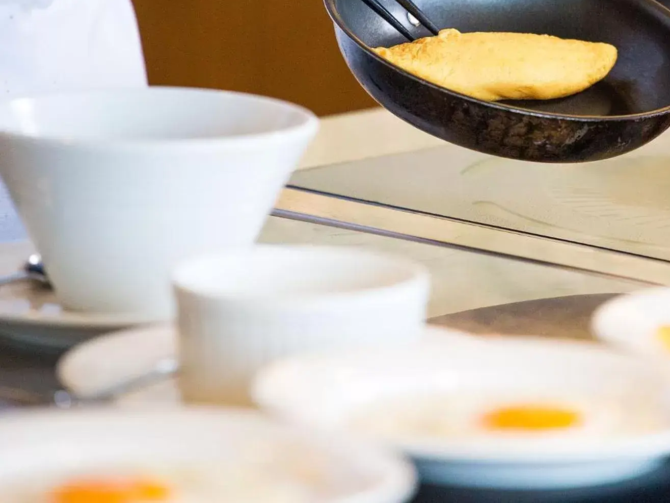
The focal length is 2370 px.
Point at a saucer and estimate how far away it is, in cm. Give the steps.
Position in the image: (141, 359)
Endpoints: (56, 372), (466, 334)
Apparent size = sqrt((466 - 56)^2 + (372 - 334)^2) = 412 px
Actual size: about 18.0 cm
Depth = focal length * actual size / apparent size = 2370 * 18.0 / 412 = 103.5 cm
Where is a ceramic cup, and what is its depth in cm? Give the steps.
Position in the image: (286, 312)
Endpoints: (180, 335), (428, 281)
Apparent size = sqrt((428 - 180)^2 + (335 - 281)^2) = 254 px
Actual size: about 10.6 cm
Depth = focal length * actual size / apparent size = 2370 * 10.6 / 254 = 98.9 cm
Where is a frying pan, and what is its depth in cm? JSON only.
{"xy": [513, 6], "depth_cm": 150.4}
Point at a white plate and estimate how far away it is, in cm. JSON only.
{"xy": [508, 376], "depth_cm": 98.5}
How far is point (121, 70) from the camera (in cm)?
184.6
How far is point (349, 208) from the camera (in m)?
1.430
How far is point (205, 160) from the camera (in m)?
1.061
